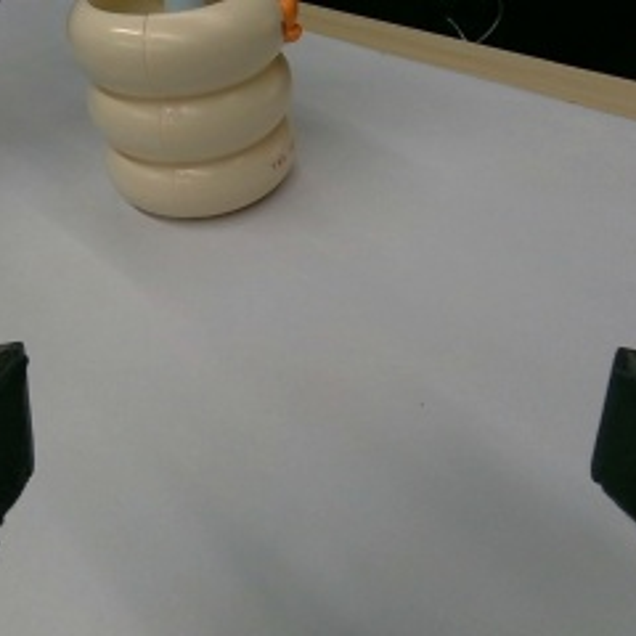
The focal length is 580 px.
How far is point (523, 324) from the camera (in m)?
0.230
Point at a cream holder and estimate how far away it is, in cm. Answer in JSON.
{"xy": [186, 70], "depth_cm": 23.9}
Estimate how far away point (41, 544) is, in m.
0.187
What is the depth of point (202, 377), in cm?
22.8
